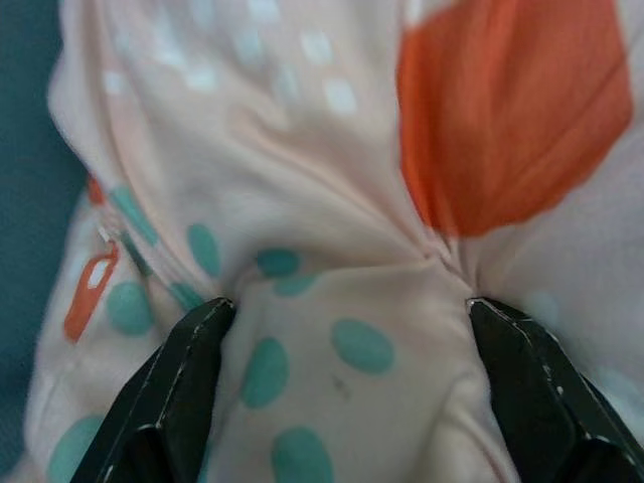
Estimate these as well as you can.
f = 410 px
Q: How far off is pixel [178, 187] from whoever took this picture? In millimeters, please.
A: Roughly 104 millimeters.
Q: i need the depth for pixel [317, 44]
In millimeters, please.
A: Pixel [317, 44] sits about 89 millimeters away.
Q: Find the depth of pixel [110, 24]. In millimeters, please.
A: About 105 millimeters.
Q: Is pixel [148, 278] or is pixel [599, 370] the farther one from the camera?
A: I think pixel [148, 278].
